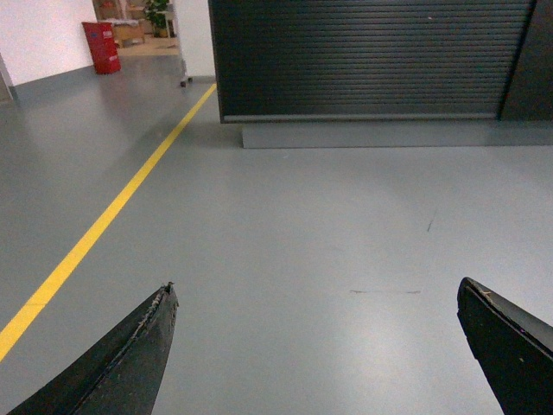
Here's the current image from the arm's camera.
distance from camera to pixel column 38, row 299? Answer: 35.0 inches from the camera.
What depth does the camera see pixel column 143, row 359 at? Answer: 3.2 inches or so.
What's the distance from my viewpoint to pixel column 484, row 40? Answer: Approximately 58.7 inches.
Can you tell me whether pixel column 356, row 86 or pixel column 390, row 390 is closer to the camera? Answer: Should be pixel column 390, row 390.
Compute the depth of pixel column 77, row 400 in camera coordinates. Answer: 2.5 inches, roughly.
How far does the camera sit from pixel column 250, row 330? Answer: That's 31.5 inches.
